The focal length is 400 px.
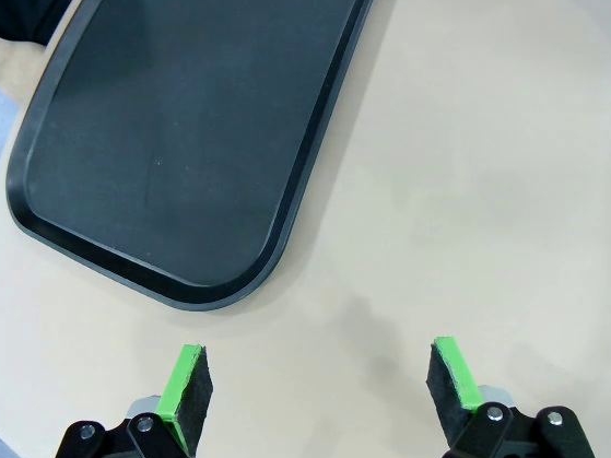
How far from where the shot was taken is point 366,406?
217mm

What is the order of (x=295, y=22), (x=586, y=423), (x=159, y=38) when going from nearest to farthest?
(x=586, y=423) < (x=295, y=22) < (x=159, y=38)

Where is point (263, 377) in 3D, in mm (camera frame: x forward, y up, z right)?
(230, -91, -26)

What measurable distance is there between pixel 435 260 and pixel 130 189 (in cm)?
20.7

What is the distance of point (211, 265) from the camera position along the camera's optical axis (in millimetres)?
240

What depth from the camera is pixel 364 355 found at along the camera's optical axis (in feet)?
0.724

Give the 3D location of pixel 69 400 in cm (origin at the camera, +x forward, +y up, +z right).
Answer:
(25.5, -13.5, -19.0)

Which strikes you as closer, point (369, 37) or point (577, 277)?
point (577, 277)

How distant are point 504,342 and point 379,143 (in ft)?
0.465

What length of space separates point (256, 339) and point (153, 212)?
108mm

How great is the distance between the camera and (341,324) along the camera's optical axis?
0.740 feet

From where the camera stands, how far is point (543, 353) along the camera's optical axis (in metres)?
0.201

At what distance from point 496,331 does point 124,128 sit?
0.946ft

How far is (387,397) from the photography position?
21.5 cm

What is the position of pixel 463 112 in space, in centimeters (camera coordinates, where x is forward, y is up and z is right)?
(22.7, 7.4, 9.9)

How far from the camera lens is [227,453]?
0.228 m

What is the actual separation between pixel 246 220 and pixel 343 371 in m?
0.108

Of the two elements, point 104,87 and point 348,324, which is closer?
point 348,324

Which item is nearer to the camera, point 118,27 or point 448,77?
point 448,77

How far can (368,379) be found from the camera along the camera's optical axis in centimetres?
21.9

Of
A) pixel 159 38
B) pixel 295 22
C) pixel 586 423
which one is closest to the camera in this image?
pixel 586 423

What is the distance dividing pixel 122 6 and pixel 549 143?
35.8 centimetres

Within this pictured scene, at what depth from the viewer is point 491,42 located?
0.228 metres
